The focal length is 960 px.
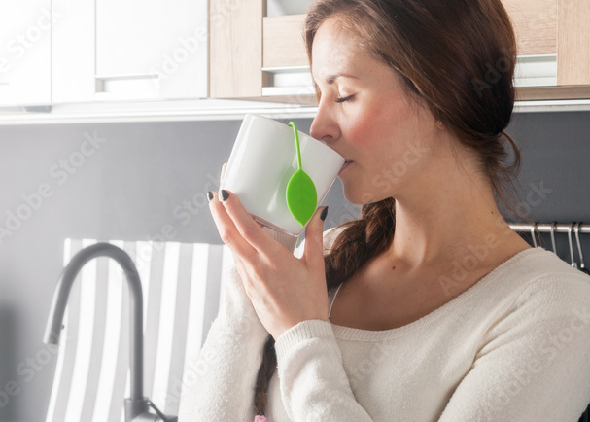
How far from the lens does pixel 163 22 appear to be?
62.4 inches

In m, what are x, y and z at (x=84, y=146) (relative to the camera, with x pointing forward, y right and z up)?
(2.21, -0.49, 0.15)

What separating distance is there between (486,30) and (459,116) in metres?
0.09

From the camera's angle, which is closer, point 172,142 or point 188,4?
point 188,4

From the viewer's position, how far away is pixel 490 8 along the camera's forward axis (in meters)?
1.05

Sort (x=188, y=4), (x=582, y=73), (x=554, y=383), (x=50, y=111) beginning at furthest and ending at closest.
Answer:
(x=50, y=111)
(x=188, y=4)
(x=582, y=73)
(x=554, y=383)

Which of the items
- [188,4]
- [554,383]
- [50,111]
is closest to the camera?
[554,383]

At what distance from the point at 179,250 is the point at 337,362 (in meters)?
1.15

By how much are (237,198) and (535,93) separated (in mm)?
570

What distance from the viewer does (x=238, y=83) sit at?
5.00 feet

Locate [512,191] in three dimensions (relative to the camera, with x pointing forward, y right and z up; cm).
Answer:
(165, 37, 3)

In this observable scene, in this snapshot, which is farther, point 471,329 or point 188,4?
point 188,4

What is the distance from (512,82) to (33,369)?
156 cm

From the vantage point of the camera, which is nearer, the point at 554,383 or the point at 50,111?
the point at 554,383

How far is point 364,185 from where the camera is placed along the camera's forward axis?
105 centimetres

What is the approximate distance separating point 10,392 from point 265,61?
123 centimetres

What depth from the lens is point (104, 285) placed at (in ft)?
7.11

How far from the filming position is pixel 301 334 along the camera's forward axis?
959 mm

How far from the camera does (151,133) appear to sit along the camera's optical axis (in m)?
2.11

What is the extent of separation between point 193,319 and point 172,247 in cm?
17

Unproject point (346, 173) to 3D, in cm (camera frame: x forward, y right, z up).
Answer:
(105, 6, 4)

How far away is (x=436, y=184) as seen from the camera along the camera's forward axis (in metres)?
1.09

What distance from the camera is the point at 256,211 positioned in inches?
41.6
